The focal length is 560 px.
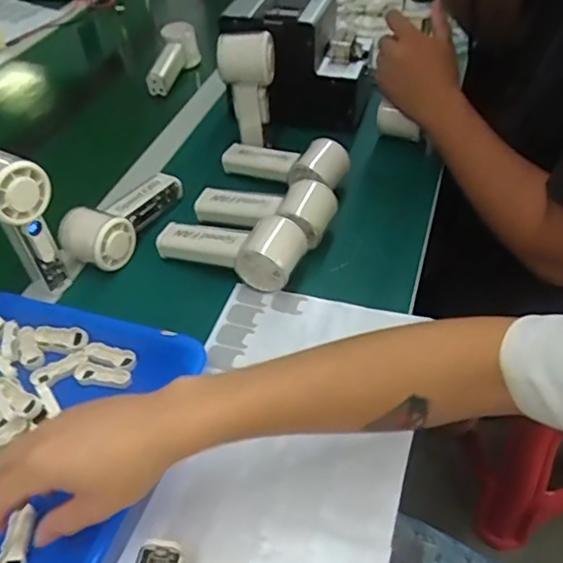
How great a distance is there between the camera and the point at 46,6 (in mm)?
1211

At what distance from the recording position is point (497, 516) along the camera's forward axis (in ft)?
3.402

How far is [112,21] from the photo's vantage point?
134.3 cm

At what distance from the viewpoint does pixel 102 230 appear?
577 mm

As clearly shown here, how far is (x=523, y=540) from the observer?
3.419 feet

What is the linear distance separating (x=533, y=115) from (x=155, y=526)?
2.071ft

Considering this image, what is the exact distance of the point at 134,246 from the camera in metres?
0.609

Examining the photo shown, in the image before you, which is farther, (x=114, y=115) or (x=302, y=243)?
(x=114, y=115)

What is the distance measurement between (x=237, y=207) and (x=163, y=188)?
9.5 centimetres

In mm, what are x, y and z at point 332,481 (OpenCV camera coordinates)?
(38, 150, 424)

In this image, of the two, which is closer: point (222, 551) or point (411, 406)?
point (411, 406)

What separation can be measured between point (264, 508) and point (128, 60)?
131.2 centimetres

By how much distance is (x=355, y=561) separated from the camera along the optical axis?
0.384m

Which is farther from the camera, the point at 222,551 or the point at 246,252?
the point at 246,252

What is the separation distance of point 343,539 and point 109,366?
251 millimetres

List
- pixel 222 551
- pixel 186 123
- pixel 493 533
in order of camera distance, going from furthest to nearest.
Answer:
pixel 493 533
pixel 186 123
pixel 222 551

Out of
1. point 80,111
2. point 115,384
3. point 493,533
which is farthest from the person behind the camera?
point 80,111

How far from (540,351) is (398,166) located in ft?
1.411

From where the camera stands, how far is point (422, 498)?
1.057 m

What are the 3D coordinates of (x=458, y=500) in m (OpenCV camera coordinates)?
(0.327, 0.404, 1.044)

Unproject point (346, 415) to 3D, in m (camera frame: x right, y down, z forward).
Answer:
(0.041, 0.085, 0.359)

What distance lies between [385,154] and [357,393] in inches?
17.42

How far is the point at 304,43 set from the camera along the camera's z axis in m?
0.700
